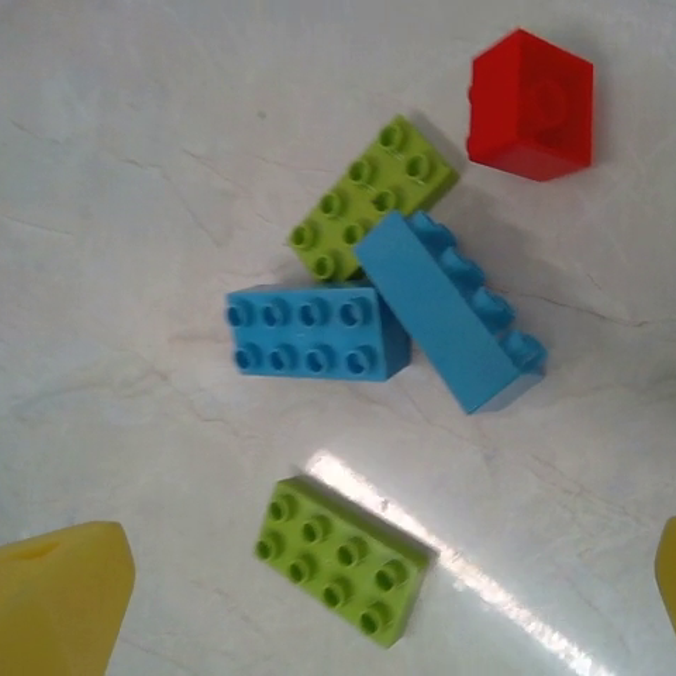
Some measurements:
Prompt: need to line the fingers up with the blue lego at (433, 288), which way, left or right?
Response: right

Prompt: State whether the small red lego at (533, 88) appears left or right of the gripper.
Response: right

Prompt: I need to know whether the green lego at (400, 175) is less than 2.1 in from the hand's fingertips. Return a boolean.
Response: false

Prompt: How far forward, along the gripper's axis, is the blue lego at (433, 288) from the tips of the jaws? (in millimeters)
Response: 82 mm

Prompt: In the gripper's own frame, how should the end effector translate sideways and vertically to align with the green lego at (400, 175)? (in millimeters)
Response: right 4 mm, then up 39 mm

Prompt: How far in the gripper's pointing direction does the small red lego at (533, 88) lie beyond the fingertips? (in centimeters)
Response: 9.9 cm

